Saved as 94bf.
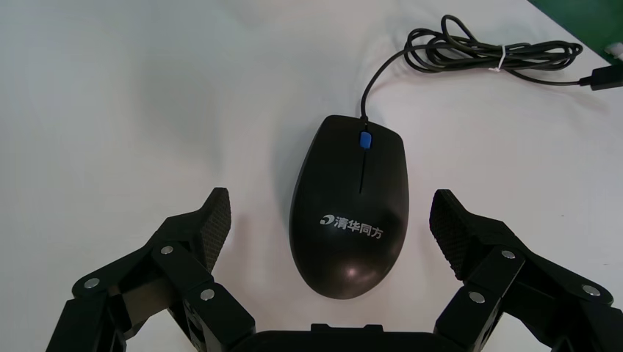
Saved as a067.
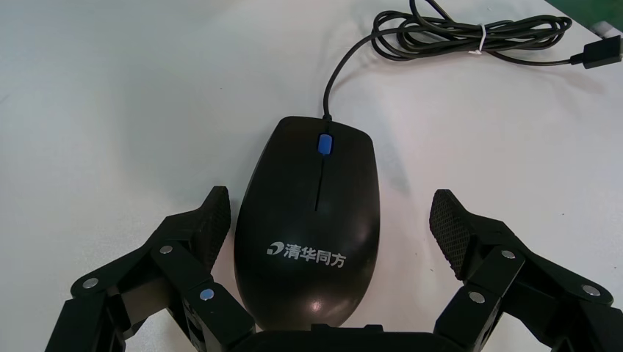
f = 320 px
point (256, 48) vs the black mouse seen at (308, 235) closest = the black mouse seen at (308, 235)
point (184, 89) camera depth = 19.4 centimeters
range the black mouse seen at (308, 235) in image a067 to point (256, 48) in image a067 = 14.8 centimeters
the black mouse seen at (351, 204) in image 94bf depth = 16.3 centimeters
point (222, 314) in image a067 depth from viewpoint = 7.4 centimeters
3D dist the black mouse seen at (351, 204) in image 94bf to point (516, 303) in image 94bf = 8.2 centimeters
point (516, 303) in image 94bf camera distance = 9.8 centimeters
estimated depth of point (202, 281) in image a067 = 8.4 centimeters
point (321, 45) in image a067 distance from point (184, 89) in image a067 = 10.1 centimeters
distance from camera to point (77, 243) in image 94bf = 16.4 centimeters
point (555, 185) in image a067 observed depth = 21.0 centimeters
